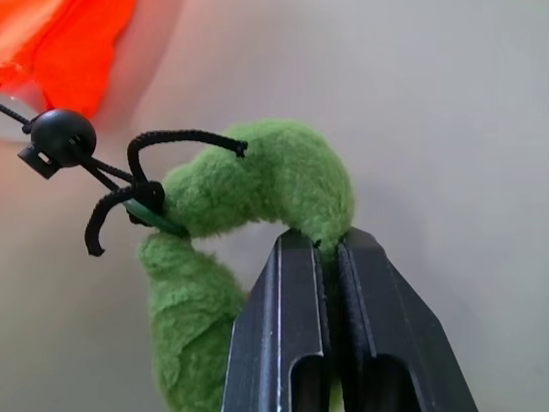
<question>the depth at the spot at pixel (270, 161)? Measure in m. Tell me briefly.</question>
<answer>It's roughly 0.095 metres from the lens.</answer>
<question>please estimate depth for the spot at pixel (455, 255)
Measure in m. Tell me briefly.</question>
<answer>The spot at pixel (455, 255) sits about 0.120 metres away.</answer>
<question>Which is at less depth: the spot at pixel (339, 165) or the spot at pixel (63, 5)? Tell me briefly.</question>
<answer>The spot at pixel (339, 165) is nearer the lens.</answer>
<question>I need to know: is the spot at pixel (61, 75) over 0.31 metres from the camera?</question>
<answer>no</answer>
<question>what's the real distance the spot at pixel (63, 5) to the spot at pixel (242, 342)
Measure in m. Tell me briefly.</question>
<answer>They're about 0.179 metres apart.</answer>
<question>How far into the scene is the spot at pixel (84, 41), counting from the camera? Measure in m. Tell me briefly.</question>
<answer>Estimated at 0.181 metres.</answer>
